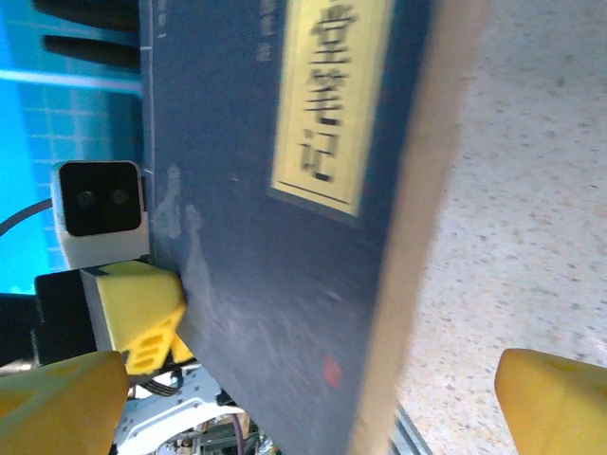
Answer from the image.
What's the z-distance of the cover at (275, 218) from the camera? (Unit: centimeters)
9.9
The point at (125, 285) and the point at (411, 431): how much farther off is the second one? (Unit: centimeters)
19.2
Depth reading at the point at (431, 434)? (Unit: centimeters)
31.7
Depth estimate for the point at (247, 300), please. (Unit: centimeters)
11.7
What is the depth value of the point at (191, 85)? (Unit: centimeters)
12.5
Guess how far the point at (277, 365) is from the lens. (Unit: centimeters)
11.0
